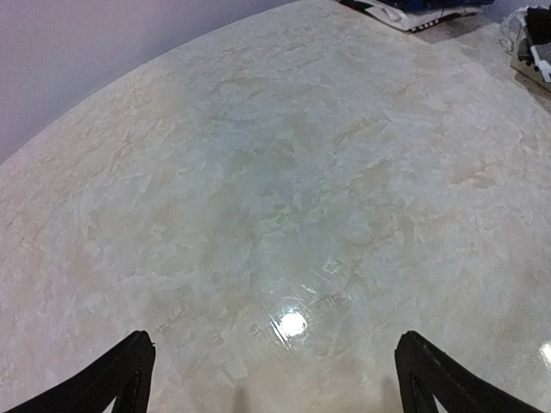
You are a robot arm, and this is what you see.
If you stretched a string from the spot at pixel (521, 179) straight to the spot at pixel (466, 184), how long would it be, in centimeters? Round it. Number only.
7
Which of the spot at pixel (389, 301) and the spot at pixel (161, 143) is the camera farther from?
spot at pixel (161, 143)
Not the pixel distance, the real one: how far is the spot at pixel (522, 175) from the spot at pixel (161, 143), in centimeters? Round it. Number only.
39
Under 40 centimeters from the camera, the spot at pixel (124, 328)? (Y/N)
Y.
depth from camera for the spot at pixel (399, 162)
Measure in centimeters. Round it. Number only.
25
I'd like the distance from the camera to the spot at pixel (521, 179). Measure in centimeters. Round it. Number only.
22
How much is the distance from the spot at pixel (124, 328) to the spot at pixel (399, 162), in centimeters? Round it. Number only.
28
